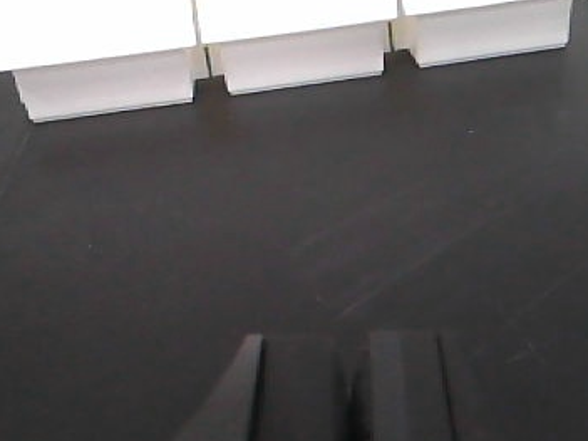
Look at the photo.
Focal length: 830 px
Query: Please tell me the depth of point (15, 369) as seen from the camera. In cm, please. Roughly is fine.
Result: 40 cm.
Query: Please tell me the depth of point (468, 379) as seen from the camera. In cm, please. Roughly is fine.
Result: 35 cm.
Query: Please tell me the depth of point (141, 180) as seen from the camera. In cm, please. Roughly is fine.
Result: 56 cm.
Query: Please tell me the depth of point (350, 0) as seen from the camera. In cm, please. Roughly is fine.
Result: 63 cm.
Query: Please tell me the depth of point (426, 10) as seen from the camera. In cm, please. Roughly is fine.
Result: 63 cm.
Query: Please tell me the depth of point (195, 252) as seen from the camera. In cm, please. Roughly is fine.
Result: 47 cm.
Query: Estimate depth: point (573, 361). In cm, please. Roughly is fine.
Result: 35 cm.
Query: I'd like to know the distance between point (141, 180) and point (573, 361). In cm, please. Roughly is fine.
Result: 31 cm.
